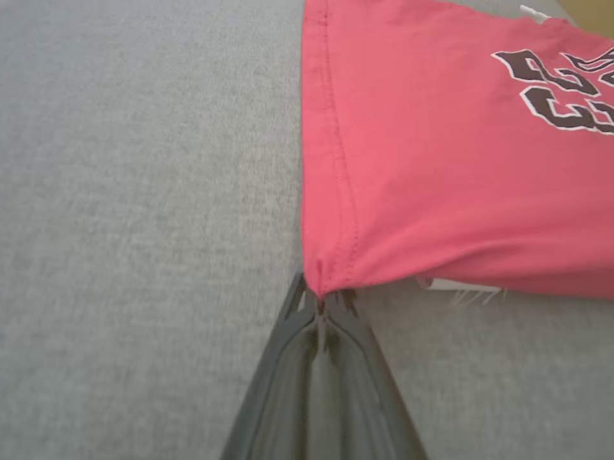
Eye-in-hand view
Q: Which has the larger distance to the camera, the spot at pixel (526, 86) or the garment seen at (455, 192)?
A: the spot at pixel (526, 86)
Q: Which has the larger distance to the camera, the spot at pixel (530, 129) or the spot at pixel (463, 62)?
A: the spot at pixel (463, 62)
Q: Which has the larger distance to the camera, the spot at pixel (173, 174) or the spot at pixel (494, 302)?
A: the spot at pixel (173, 174)
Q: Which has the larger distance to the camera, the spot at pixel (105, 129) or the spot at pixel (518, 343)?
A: the spot at pixel (105, 129)
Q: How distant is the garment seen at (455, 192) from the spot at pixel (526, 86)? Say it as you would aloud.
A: one hundred twenty-eight millimetres
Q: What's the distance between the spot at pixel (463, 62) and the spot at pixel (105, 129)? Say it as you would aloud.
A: two hundred twenty-one millimetres
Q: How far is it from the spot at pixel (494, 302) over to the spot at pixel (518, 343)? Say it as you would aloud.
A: sixteen millimetres
